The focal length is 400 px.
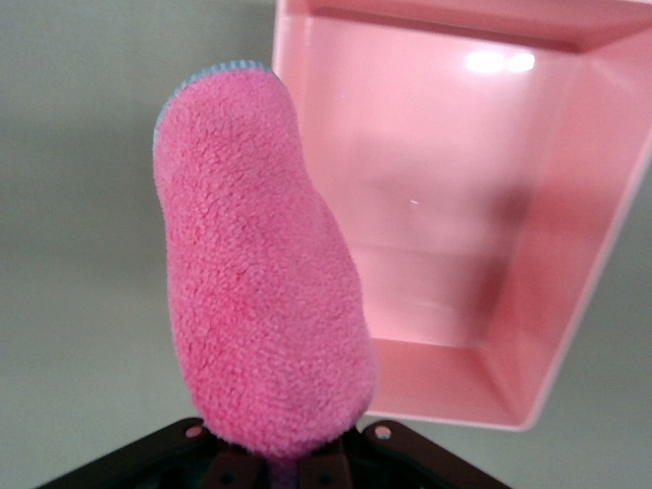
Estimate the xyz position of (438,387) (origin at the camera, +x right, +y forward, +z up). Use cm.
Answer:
(10.2, 36.4, -13.1)

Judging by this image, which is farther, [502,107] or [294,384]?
[502,107]

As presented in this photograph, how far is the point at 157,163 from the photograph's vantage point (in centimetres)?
13.2

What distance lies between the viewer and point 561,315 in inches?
12.09

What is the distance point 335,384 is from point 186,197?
0.072m

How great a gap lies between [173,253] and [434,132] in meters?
0.278

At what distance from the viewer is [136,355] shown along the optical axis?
435 mm

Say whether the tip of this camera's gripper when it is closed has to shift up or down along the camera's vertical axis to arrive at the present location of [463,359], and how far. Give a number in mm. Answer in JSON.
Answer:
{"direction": "down", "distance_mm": 57}

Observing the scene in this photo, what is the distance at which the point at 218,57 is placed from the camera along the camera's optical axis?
320 millimetres

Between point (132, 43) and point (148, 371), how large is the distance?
335mm

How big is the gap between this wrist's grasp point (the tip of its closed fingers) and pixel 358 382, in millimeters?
58

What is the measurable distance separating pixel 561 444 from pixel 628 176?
36.7cm

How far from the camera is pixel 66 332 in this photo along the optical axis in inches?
16.75

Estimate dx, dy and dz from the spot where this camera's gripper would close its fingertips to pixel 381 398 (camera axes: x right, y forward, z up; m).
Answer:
(0.057, 0.179, -0.073)

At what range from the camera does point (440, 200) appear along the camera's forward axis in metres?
0.362

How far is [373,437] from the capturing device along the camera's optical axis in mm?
107

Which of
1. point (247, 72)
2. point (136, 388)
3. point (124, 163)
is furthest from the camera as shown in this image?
point (136, 388)

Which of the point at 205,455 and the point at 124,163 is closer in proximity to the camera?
the point at 205,455

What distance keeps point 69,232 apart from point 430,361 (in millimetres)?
378

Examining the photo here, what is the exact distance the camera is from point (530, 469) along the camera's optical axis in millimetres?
489

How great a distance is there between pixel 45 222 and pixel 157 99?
170mm

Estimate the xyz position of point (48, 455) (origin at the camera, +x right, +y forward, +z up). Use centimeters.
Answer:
(-35.6, 49.7, -26.7)

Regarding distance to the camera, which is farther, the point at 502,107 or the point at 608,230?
the point at 502,107

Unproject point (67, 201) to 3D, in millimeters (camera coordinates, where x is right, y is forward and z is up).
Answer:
(-246, 369, 42)

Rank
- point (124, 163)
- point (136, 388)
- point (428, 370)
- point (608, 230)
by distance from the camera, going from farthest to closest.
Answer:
1. point (136, 388)
2. point (428, 370)
3. point (124, 163)
4. point (608, 230)

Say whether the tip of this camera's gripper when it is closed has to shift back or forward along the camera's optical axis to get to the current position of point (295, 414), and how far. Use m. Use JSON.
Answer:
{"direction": "back", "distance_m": 0.061}

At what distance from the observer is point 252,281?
113 mm
